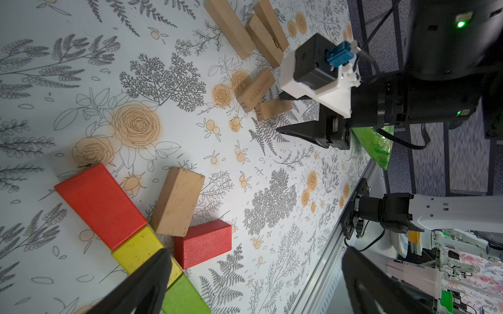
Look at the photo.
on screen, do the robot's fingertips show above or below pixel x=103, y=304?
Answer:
above
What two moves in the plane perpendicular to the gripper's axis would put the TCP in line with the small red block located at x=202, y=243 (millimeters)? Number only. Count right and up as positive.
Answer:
(-54, -75)
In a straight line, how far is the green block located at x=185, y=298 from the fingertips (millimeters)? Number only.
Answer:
132
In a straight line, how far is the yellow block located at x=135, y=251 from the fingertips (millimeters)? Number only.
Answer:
115
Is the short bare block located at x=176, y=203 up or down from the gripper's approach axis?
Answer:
down
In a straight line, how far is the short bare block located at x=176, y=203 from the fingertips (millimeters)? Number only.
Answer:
106
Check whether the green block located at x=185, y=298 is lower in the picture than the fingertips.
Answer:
yes
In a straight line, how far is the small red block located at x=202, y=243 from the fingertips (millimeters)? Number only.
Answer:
114
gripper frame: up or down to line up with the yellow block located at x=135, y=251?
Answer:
down
